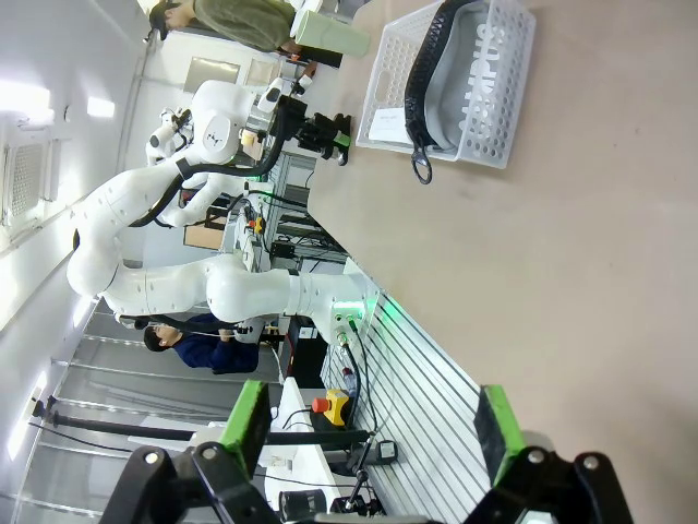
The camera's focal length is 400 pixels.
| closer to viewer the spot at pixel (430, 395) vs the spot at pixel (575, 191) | spot at pixel (575, 191) |
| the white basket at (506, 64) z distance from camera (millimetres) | 357 |
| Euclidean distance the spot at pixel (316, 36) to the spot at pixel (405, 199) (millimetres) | 474 |
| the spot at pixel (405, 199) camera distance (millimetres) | 598 |
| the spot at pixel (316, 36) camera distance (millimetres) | 772 |
